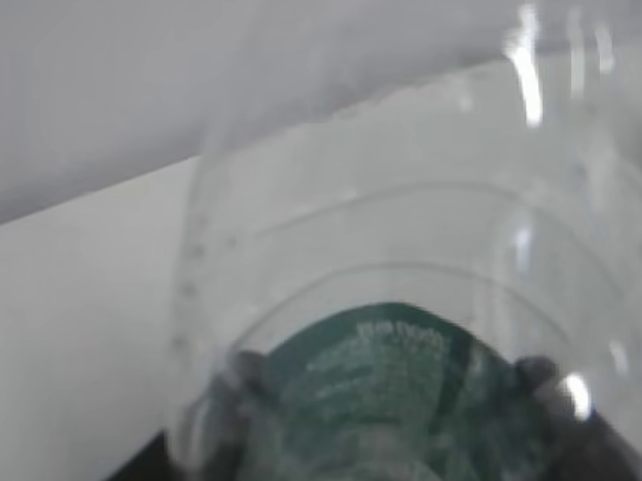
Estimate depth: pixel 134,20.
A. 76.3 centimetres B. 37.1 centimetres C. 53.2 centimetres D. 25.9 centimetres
D
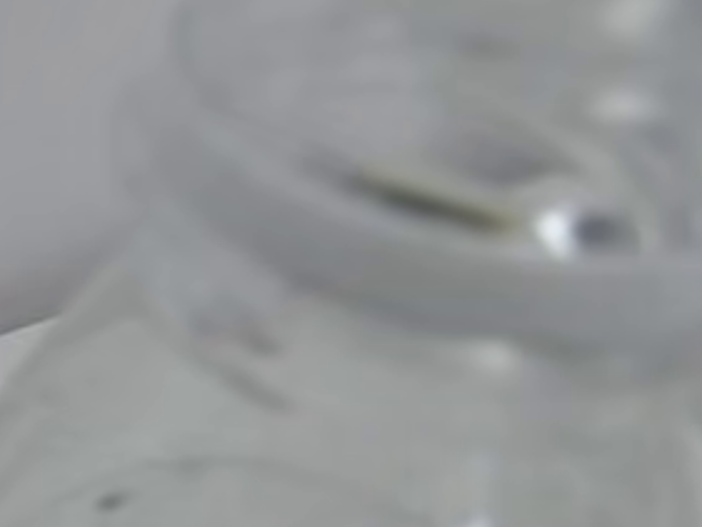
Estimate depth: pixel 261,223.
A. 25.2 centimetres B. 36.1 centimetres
B
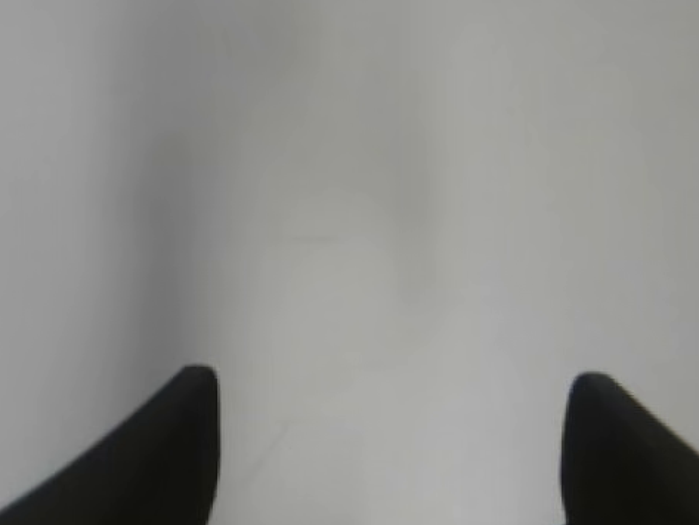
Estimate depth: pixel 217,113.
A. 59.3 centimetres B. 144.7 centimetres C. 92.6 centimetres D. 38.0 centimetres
D
